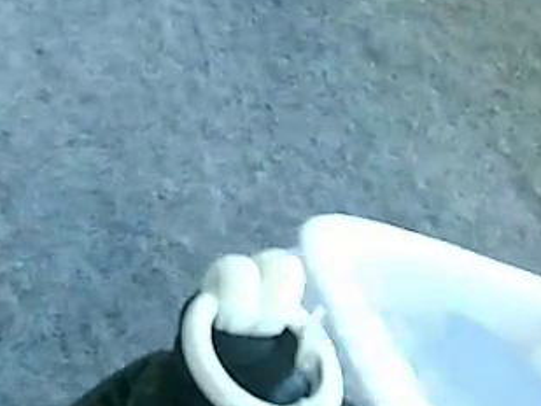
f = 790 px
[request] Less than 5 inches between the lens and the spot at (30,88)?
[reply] no
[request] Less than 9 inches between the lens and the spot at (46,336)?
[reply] yes
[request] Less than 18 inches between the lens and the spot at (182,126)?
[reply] yes
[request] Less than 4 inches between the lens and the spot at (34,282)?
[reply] no
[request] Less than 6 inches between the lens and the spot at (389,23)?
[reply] no
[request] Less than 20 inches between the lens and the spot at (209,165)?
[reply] yes
